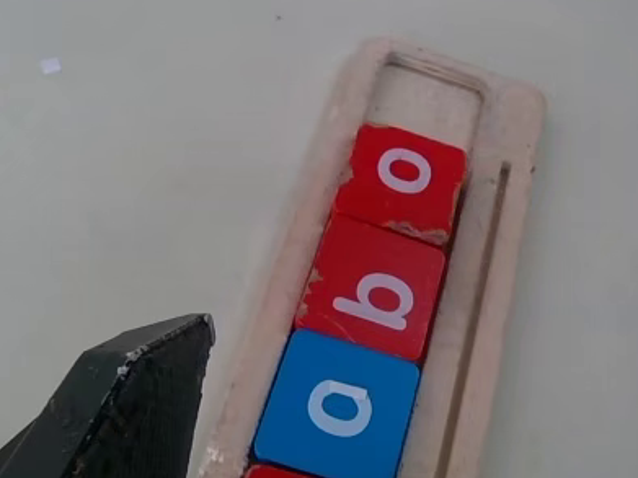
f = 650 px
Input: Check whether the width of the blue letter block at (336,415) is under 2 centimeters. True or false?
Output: false
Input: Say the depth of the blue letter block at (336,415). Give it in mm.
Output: 140 millimeters
